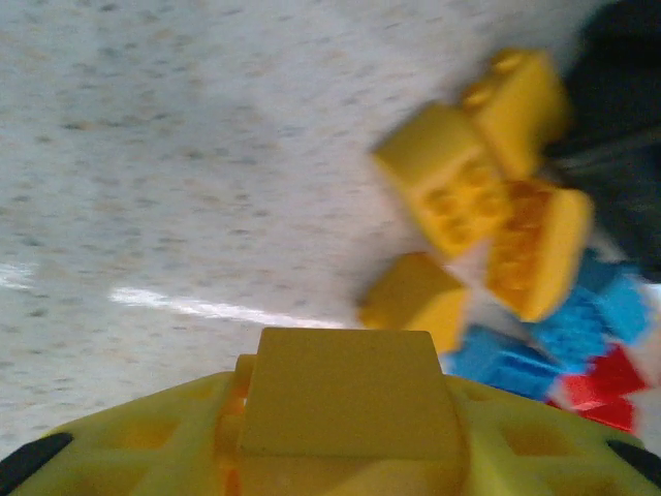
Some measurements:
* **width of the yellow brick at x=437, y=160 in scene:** 3.5 centimetres.
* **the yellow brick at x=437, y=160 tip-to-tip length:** 5.5 centimetres.
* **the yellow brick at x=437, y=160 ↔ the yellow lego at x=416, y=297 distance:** 5.3 centimetres.
